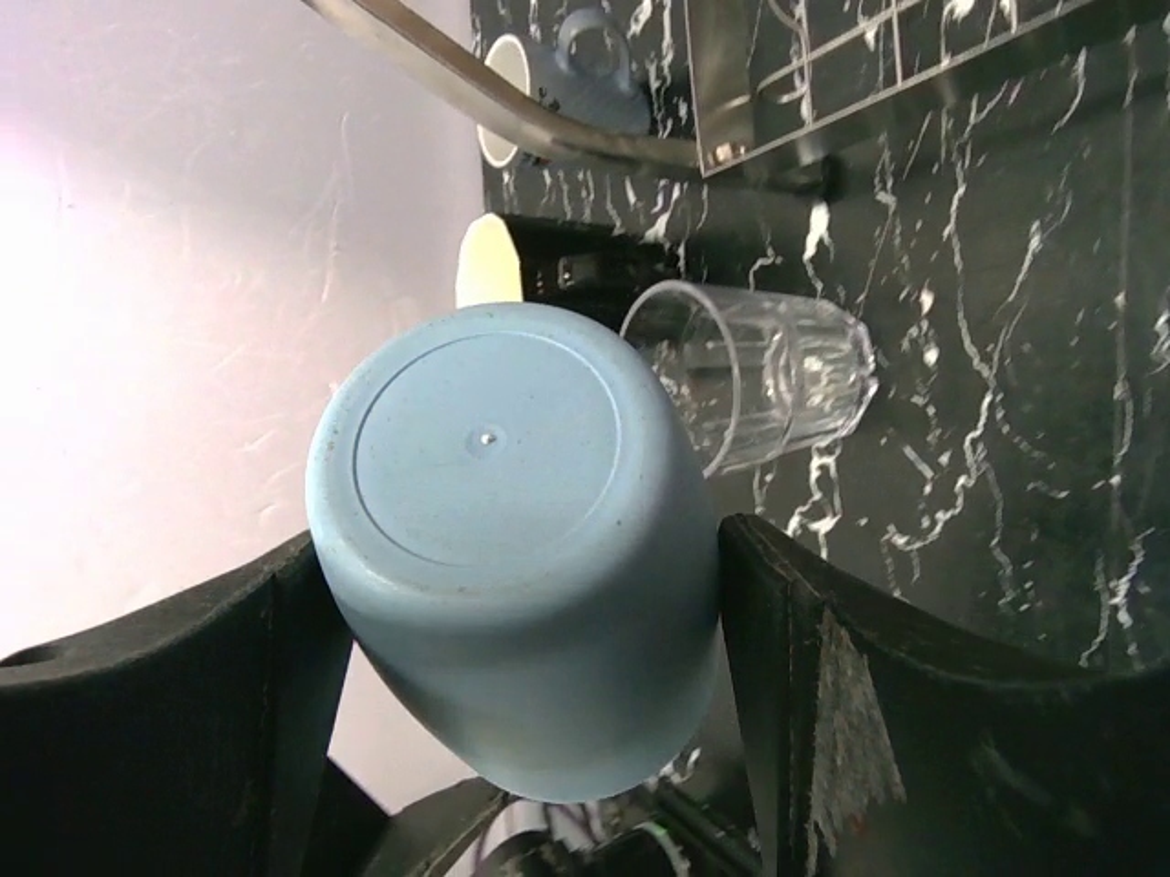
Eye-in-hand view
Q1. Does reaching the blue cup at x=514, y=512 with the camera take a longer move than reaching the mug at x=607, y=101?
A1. no

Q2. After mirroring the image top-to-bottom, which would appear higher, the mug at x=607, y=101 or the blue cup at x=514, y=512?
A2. the blue cup

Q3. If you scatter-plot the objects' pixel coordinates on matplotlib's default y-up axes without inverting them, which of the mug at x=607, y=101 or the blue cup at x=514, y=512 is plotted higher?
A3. the blue cup

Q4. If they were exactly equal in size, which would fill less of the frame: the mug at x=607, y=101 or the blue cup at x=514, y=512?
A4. the mug

